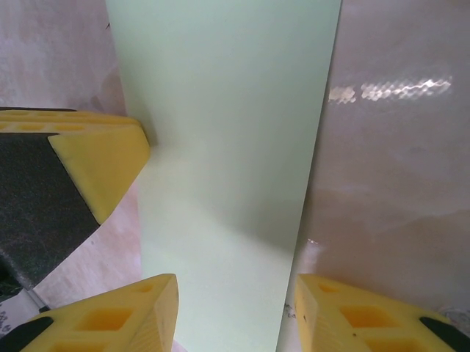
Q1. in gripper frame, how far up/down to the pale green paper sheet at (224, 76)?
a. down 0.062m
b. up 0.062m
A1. b

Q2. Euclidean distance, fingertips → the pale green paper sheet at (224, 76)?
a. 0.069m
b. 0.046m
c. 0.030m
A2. a

